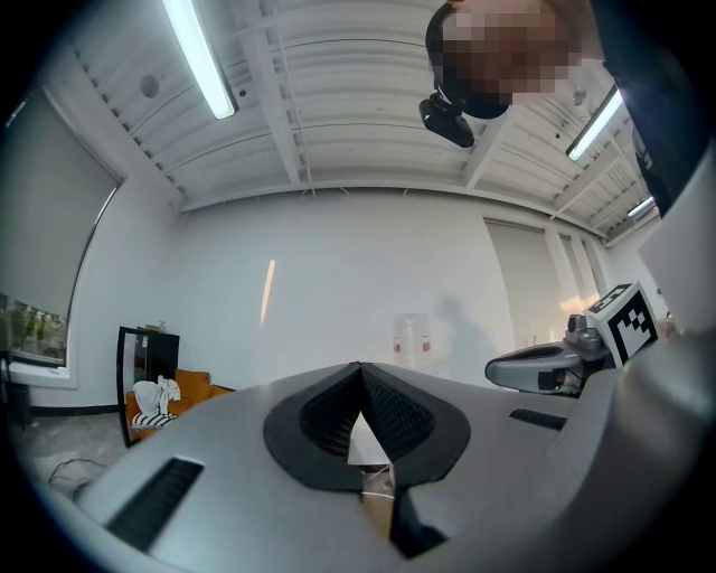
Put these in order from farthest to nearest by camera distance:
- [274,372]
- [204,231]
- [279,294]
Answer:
[204,231] → [279,294] → [274,372]

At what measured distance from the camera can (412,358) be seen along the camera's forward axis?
1.041 metres

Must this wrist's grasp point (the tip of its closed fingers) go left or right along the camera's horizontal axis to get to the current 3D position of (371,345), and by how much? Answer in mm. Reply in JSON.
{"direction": "right", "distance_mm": 112}

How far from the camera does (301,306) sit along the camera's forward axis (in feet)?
4.690

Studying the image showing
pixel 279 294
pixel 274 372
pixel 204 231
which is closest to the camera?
pixel 274 372

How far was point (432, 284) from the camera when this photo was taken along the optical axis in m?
1.481

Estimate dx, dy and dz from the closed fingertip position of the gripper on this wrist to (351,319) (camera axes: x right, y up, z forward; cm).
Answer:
(-5.2, -26.8, 127.5)

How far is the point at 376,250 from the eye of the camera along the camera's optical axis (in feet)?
5.287

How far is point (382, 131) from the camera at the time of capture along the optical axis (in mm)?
1321

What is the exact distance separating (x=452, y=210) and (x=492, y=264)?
0.792 m

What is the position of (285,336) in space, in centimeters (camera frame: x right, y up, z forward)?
(-61.1, -47.3, 134.0)

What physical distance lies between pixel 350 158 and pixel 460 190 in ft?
4.461

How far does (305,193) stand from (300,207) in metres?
0.252

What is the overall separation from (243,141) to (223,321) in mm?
1887

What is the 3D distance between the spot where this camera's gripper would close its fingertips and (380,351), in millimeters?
1299

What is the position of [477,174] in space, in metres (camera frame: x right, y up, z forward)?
(1.367, 1.224, 1.482)

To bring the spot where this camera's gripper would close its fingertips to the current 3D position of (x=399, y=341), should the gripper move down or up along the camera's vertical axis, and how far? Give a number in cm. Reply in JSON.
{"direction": "down", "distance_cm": 36.7}

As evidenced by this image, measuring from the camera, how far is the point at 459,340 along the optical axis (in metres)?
1.299

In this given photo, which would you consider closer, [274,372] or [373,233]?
[274,372]

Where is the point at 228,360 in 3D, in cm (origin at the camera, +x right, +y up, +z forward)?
(-118.5, -73.9, 124.7)

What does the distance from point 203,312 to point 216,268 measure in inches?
20.34

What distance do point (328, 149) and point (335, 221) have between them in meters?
0.798

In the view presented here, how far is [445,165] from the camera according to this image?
1.623 m

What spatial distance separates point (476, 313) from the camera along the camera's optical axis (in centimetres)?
137.7

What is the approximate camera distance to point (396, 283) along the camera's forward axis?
148.9 centimetres

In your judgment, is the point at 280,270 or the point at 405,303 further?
the point at 280,270

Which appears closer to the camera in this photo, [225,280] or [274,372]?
[274,372]
